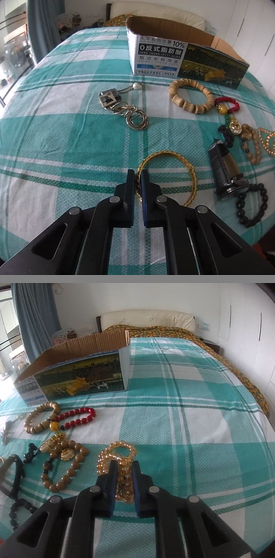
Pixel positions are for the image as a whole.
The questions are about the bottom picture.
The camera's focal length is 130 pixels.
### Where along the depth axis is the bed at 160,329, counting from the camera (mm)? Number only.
1716

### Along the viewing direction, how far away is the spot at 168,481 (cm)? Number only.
13.2

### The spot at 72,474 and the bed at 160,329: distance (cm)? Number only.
226.4

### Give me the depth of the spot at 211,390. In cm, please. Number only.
24.8

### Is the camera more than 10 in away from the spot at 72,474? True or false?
false

